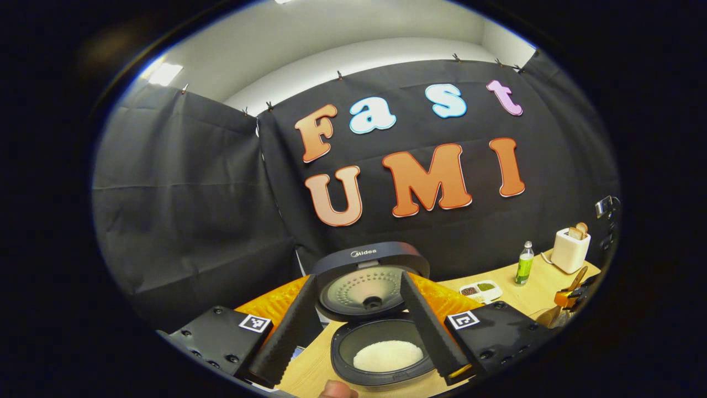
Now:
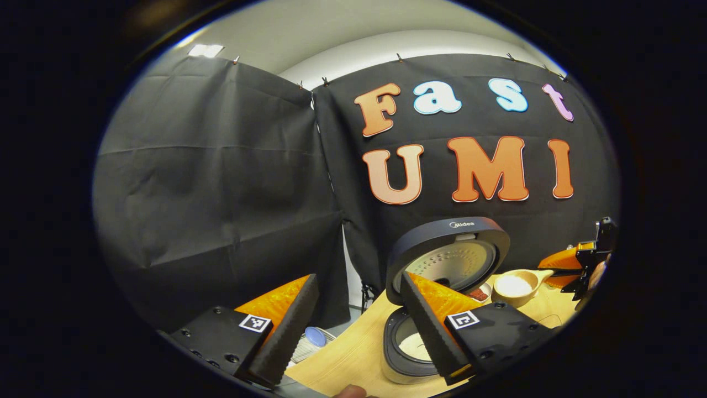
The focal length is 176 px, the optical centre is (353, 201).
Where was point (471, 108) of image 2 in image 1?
[406, 121]
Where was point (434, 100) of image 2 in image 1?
[369, 118]
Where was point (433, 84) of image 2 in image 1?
[369, 101]
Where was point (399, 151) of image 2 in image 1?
[337, 174]
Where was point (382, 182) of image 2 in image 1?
[325, 206]
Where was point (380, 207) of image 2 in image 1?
[328, 229]
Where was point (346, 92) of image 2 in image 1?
[287, 117]
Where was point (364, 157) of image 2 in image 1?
[307, 183]
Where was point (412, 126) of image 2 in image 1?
[349, 147]
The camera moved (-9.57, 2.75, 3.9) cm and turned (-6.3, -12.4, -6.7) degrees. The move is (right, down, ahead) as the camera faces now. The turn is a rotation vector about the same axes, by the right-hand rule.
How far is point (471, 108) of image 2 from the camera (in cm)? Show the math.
In image 1: (406, 121)
Lens distortion: too large to triangulate
Estimated depth ≈ 56.3 cm
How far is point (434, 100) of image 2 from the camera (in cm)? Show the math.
In image 1: (369, 118)
Lens distortion: too large to triangulate
Estimated depth ≈ 66.2 cm
